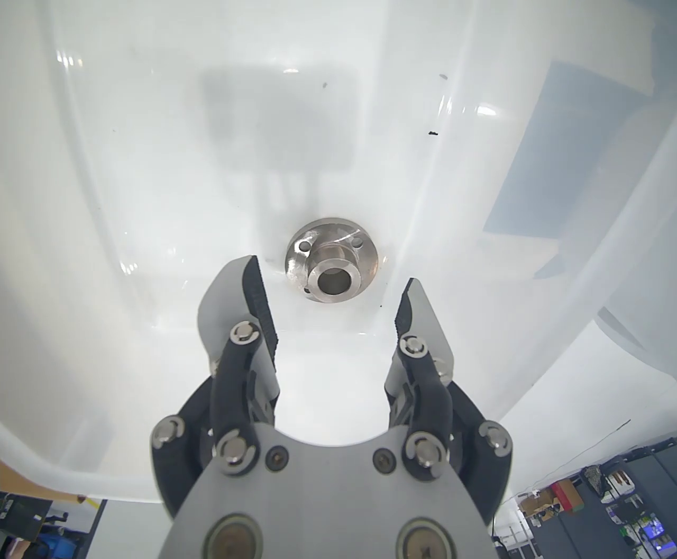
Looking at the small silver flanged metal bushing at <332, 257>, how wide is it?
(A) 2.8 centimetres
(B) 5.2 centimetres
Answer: B
